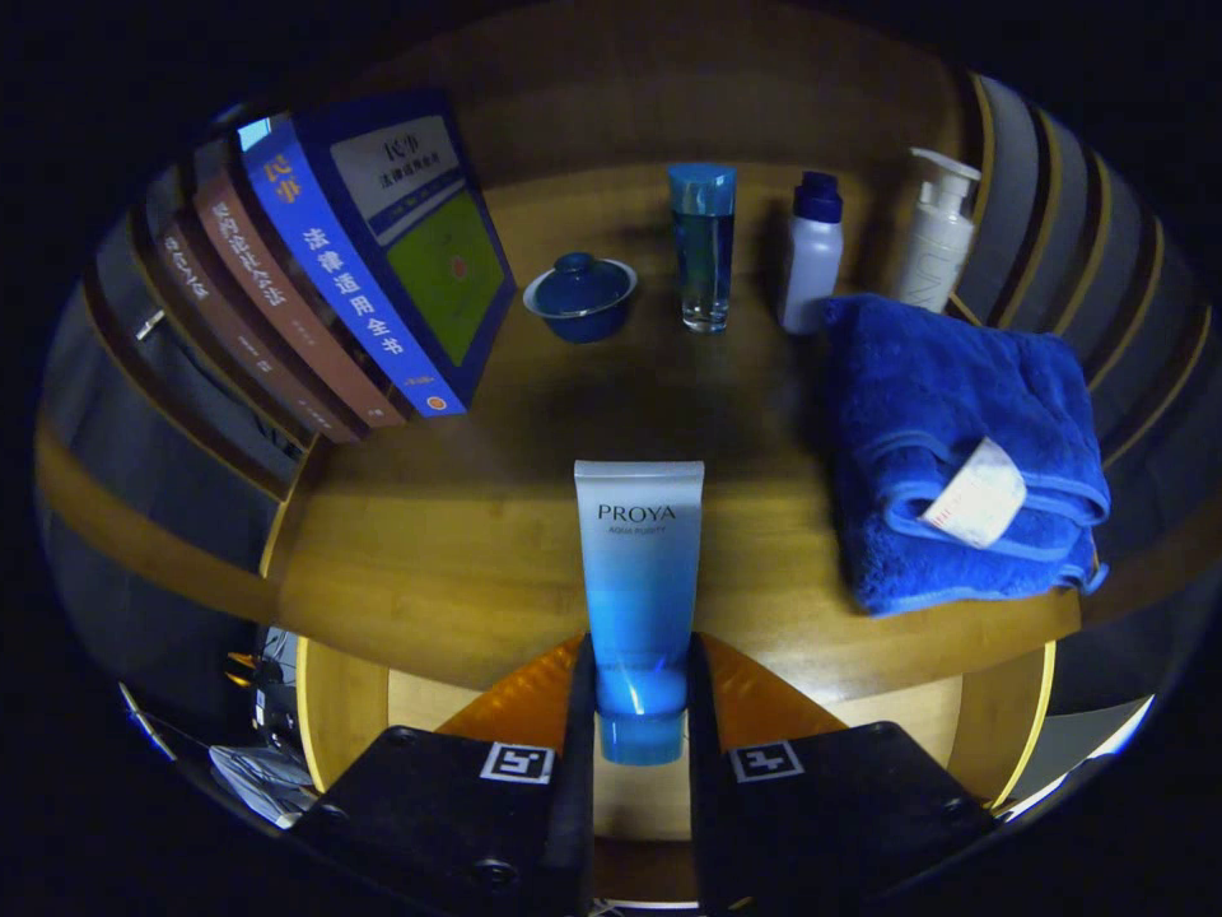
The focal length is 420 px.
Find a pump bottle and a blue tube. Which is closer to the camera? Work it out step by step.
Pump bottle: at (937, 236), depth: about 16.5 cm
Blue tube: at (639, 599), depth: about 11.7 cm
Depths: 11.7 < 16.5
Answer: blue tube
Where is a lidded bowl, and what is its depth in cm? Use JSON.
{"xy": [581, 296], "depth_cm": 23.5}
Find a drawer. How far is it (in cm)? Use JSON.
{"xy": [349, 707], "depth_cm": 21.6}
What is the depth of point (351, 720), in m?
0.214
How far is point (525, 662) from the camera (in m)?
0.175
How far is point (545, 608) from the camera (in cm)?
19.0
